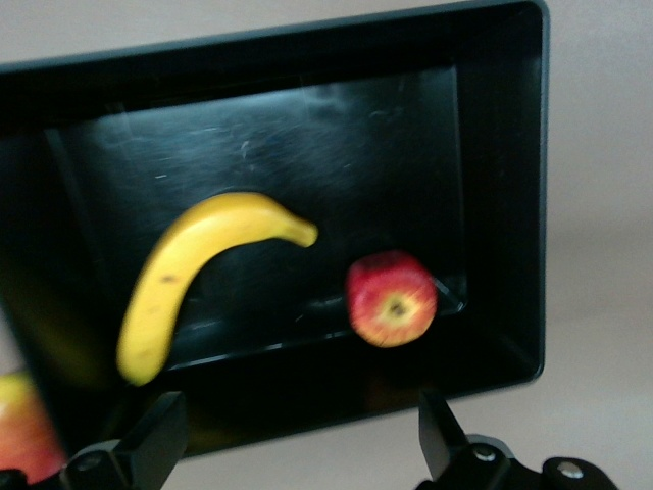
**Question:** What would it take, sideways and vertically, for the arm to point at the apple at pixel <391, 288> in centimeters?
**Answer:** 5 centimetres to the right, then 2 centimetres up

**Question:** What would it take, sideways and vertically, for the arm to point at the banana at pixel <230, 219> in centimeters?
**Answer:** 6 centimetres to the left, then 7 centimetres up

**Question:** From the tips of the fingers, how far forward along the approach axis is the banana at pixel <230, 219> in centimeters?
**Answer:** 12 centimetres

**Question:** How far in front of the end effector tip, along its axis, is the apple at pixel <391, 288> in centimeters?
**Answer:** 12 centimetres

